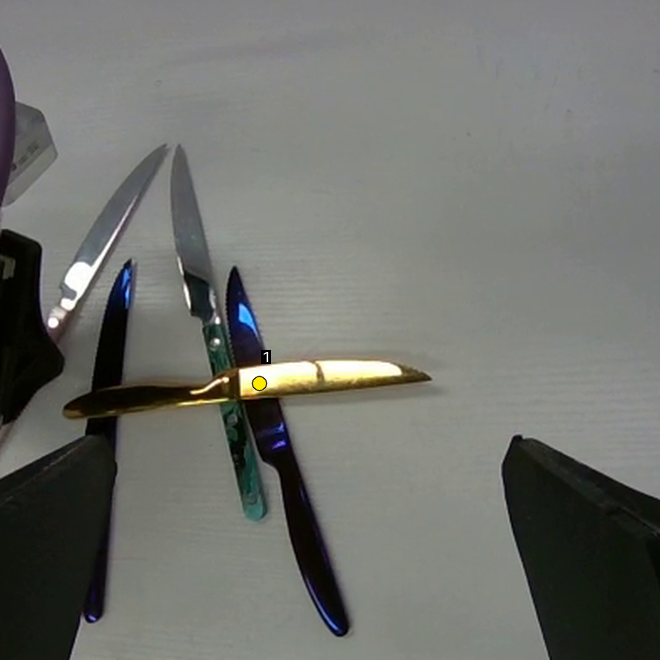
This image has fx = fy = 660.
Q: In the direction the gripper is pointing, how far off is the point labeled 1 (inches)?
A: 6.0
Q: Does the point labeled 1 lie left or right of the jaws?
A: left
